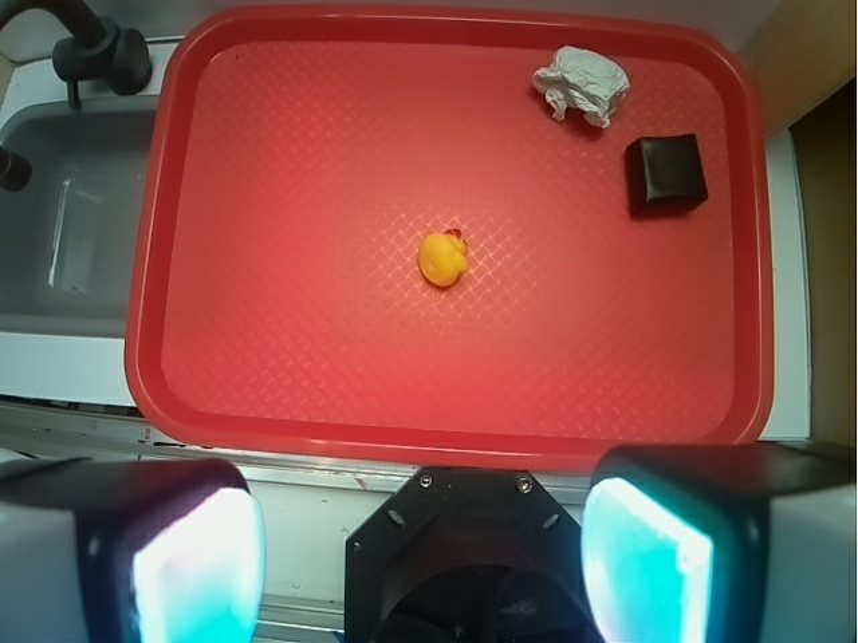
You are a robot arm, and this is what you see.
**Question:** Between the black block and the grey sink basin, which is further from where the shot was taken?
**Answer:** grey sink basin

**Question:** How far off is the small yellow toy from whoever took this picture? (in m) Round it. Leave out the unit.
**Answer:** 0.31

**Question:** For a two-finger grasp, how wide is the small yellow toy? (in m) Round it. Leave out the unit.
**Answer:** 0.03

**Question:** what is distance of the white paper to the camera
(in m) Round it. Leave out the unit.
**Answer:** 0.31

